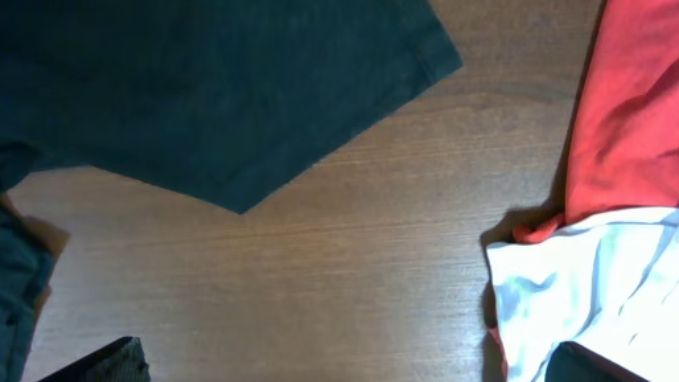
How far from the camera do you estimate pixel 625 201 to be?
27.2 cm

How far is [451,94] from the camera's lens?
277mm

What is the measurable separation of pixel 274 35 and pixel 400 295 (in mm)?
196

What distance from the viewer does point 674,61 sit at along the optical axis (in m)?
0.26

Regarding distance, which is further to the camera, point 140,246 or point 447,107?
point 140,246

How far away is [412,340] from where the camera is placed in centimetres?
31.3

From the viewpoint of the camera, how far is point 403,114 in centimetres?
28.1

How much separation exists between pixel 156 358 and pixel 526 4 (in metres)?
0.36

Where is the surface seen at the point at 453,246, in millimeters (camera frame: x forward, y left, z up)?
(297, -80, -39)

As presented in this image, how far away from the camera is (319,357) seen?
12.52 inches

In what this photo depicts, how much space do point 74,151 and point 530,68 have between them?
12.07 inches

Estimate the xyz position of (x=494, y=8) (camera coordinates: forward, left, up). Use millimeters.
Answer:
(266, -96, 113)

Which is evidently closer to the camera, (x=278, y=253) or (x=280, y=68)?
(x=280, y=68)

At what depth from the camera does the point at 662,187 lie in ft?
0.88

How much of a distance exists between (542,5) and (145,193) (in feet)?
0.94

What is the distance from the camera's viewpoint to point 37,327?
32.1cm

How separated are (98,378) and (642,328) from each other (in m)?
0.33

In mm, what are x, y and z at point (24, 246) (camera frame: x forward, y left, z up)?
(308, 226, -40)

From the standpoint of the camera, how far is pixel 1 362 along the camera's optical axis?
32.8 centimetres

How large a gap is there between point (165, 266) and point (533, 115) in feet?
0.90
